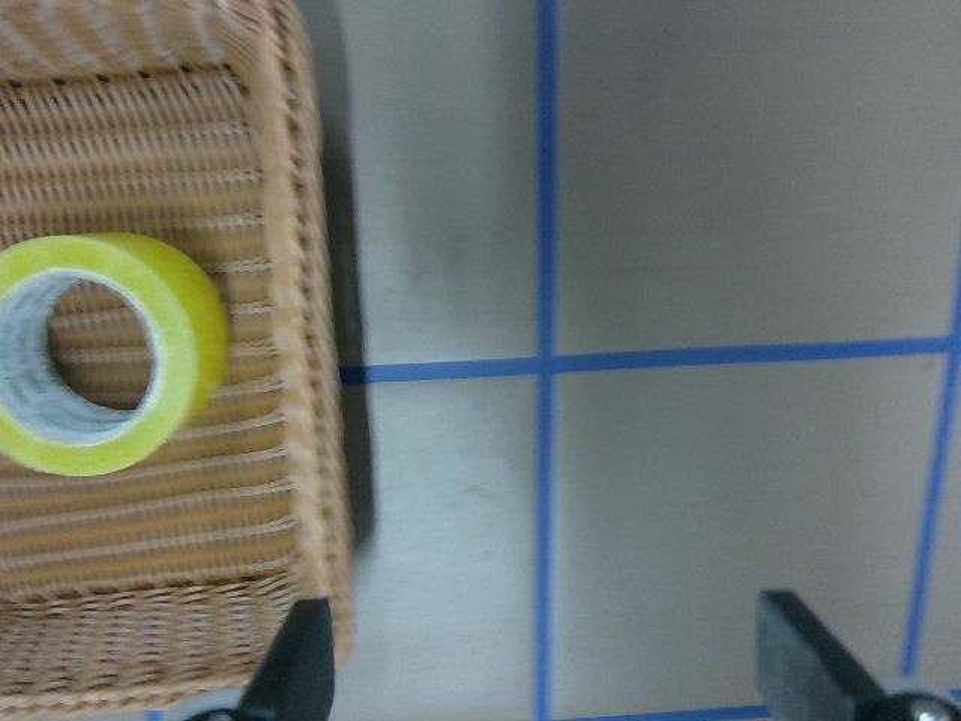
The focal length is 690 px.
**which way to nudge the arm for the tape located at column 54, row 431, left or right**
left

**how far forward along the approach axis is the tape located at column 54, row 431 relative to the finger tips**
about 16.8 cm

